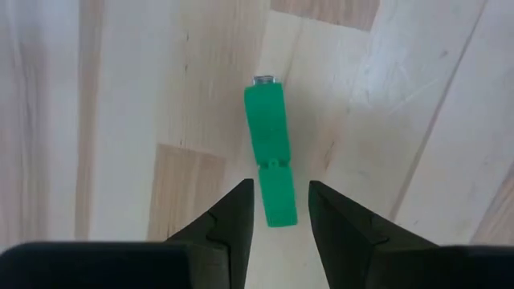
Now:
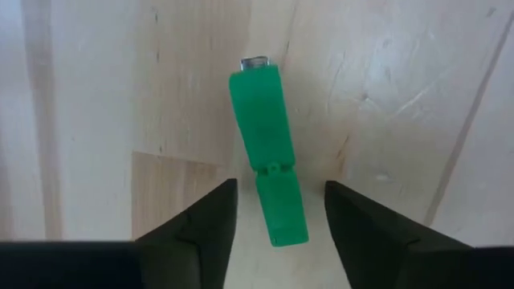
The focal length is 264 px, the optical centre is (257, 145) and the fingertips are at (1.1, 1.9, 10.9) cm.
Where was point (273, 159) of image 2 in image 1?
[274, 156]
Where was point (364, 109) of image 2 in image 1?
[347, 121]
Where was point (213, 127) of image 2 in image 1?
[226, 127]
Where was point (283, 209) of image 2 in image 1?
[278, 196]
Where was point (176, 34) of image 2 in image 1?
[202, 51]
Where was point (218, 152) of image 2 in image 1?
[228, 148]
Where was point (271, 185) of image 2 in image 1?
[271, 177]
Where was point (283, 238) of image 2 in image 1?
[277, 220]
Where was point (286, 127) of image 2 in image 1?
[285, 130]
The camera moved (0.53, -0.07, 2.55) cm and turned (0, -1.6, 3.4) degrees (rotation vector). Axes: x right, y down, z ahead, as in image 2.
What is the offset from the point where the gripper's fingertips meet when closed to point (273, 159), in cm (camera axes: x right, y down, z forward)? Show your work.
Match in image 1: (274, 156)
Lens distortion: small
Without the rotation = (274, 156) rotated by (0, 1.6, -3.4) degrees = (282, 155)
Disparity in x = 282 - 273 = 9 px, too small to triangulate
Estimated depth ≈ 9.6 cm
Right of the camera = (x - centre x) * depth / focal length = (273 - 257) * 9.6 / 264 = 0.6 cm
Down from the camera = (y - centre y) * depth / focal length = (159 - 145) * 9.6 / 264 = 0.5 cm
Offset = (right, down, depth) - fingertips = (0.6, 0.5, 9.6) - (1.1, 1.9, 10.9) = (-0.5, -1.4, -1.3) cm
Would closing now pinch that exact spot? maybe
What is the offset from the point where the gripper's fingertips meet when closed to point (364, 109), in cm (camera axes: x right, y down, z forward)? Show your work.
Match in image 1: (347, 121)
Lens distortion: small
Without the rotation = (347, 121) rotated by (0, 1.6, -3.4) degrees = (354, 115)
Disparity in x = 354 - 364 = -10 px
Pixels from centre = 354 - 257 = 97 px
Depth = (focal length * move right - pixels from centre * move ahead) / disparity = (264 * 0.53 - 97 * 2.55) / (-10) = (139.92 - 247.35) / (-10) = -107.43 / (-10) = 10.7 cm
Right of the camera = (x - centre x) * depth / focal length = (364 - 257) * 10.7 / 264 = 4.3 cm
Down from the camera = (y - centre y) * depth / focal length = (109 - 145) * 10.7 / 264 = -1.5 cm
Offset = (right, down, depth) - fingertips = (4.3, -1.5, 10.7) - (1.1, 1.9, 10.9) = (3.2, -3.4, -0.2) cm
Would closing now pinch that exact spot? no
